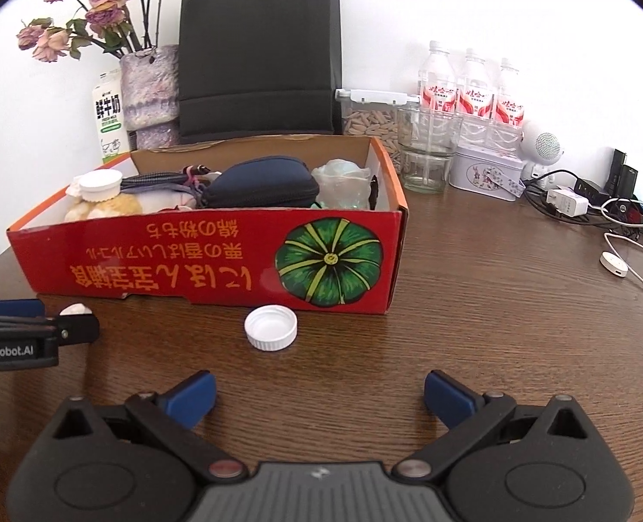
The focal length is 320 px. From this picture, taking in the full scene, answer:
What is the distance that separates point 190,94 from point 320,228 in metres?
0.431

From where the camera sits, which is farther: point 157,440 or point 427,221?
point 427,221

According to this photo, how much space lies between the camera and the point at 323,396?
0.146m

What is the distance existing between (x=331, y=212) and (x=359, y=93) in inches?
12.57

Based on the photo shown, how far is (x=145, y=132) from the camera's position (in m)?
0.479

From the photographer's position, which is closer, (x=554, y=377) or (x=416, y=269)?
(x=554, y=377)

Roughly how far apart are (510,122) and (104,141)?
29.12 inches

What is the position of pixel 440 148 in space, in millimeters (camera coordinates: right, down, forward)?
(146, -143, 364)

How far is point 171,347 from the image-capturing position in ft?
0.563

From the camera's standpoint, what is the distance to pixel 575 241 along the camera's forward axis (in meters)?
0.309

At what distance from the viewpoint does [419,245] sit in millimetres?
275

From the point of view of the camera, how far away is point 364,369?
0.527 feet

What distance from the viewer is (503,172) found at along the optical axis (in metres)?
0.389

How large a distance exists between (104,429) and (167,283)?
0.483ft

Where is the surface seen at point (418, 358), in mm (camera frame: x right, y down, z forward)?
(54, 53, 166)

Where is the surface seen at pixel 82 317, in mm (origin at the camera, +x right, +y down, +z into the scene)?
(-147, 30, 155)

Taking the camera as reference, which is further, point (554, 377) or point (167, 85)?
point (167, 85)

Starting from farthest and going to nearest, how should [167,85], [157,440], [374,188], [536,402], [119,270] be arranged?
1. [167,85]
2. [374,188]
3. [119,270]
4. [536,402]
5. [157,440]

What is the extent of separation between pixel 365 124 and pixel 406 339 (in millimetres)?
347

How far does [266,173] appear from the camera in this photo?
185 mm

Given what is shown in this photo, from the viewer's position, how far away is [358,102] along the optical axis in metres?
0.414

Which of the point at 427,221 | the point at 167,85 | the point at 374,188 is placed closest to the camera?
the point at 374,188

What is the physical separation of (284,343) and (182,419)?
8.4 centimetres
